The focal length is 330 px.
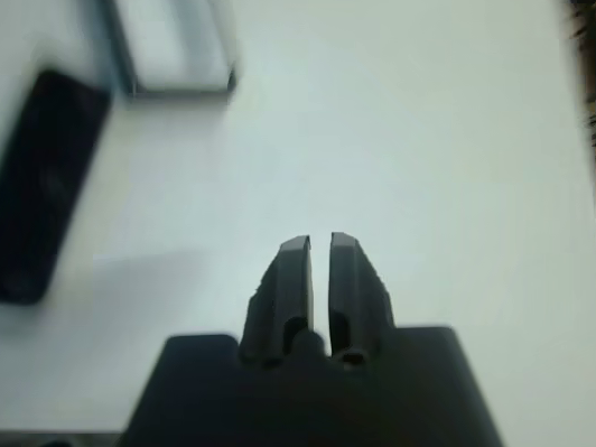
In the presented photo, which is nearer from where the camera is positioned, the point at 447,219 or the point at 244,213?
the point at 244,213

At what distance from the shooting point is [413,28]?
0.29 meters

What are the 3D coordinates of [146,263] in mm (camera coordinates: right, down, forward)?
(-70, 19, 156)

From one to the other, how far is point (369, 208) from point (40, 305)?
187mm

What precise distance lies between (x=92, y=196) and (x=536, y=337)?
15.95 inches

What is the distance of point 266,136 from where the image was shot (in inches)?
7.89

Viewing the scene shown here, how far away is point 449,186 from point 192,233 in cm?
22.4

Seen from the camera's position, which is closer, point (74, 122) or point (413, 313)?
point (74, 122)

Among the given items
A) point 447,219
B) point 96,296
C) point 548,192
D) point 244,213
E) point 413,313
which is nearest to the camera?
point 96,296

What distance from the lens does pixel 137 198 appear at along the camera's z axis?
6.29 inches

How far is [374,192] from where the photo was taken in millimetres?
241

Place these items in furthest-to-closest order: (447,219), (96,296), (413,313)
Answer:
(447,219)
(413,313)
(96,296)

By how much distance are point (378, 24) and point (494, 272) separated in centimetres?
23.9

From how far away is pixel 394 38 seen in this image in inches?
10.82

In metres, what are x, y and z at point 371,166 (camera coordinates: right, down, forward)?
(0.053, -0.041, 0.242)

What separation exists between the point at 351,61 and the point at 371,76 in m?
0.02

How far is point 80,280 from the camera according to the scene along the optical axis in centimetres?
14.2

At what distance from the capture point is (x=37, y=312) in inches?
5.20

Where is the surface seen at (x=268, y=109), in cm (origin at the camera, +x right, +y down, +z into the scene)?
(-1.7, -6.6, 20.3)

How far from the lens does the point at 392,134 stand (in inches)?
10.20

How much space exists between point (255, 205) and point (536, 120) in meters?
0.39

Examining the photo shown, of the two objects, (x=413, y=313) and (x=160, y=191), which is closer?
(x=160, y=191)

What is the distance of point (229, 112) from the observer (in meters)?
0.19
